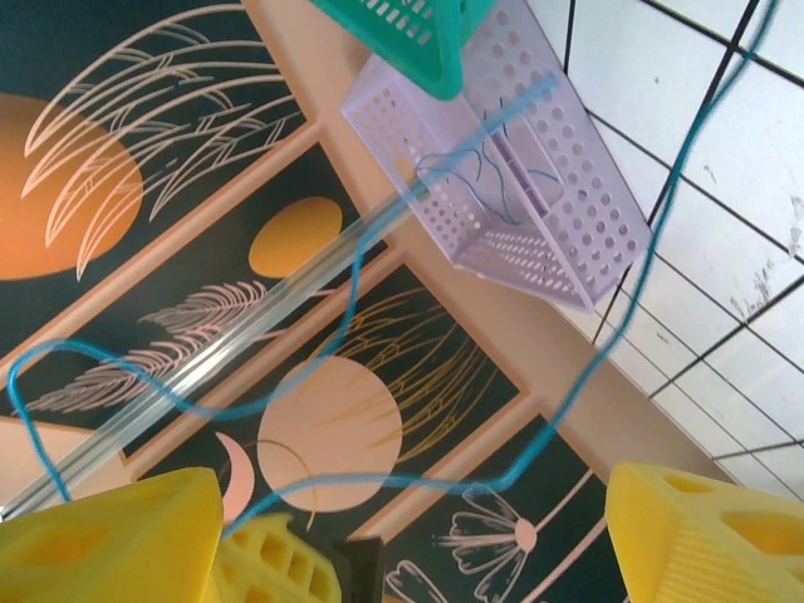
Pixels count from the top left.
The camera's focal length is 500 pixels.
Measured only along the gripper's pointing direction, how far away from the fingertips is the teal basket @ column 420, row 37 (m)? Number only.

0.265

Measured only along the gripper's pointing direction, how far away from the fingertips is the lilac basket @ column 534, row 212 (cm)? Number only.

27.0

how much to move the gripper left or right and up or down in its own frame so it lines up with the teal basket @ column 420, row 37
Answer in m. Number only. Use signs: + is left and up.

[-0.008, 0.085]

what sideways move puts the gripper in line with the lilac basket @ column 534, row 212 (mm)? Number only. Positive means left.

-89

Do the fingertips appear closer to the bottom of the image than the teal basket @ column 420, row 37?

yes

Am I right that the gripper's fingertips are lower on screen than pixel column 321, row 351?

yes

